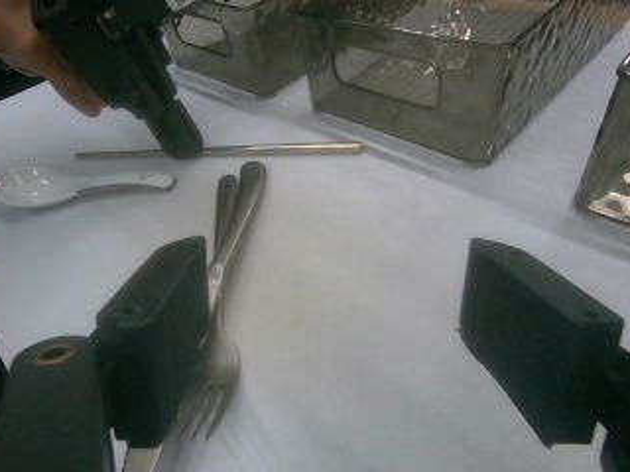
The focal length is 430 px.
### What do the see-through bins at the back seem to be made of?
Tinted clear plastic

### Which one is farther, camera-wise: pixel x=335, y=390 or pixel x=520, y=61?
pixel x=520, y=61

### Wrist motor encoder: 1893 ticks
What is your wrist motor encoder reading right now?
The wrist motor encoder reads 1893 ticks.

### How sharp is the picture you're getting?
It's a bit soft and grainy, though the main objects are still easy to make out.

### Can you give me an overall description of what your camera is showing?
A white surface holds some utensils, including a white spoon, a fork lying across another metal utensil, and a thin metal stick. Tinted see-through containers stand toward the back, and another dark gripper reaches in from the upper left with a hand next to it. The dark jaws of your own gripper are at the lower left and right.

### Work out how far the fork located at x=219, y=333 is from the camera's viewpoint. Report lengths in inches. Number only.
8.2

### distance camera pixel x=432, y=246
Report lengths in inches. Number only.
9.2

### Depth estimate for pixel x=467, y=229, please. Report lengths in inches. Number only.
9.4

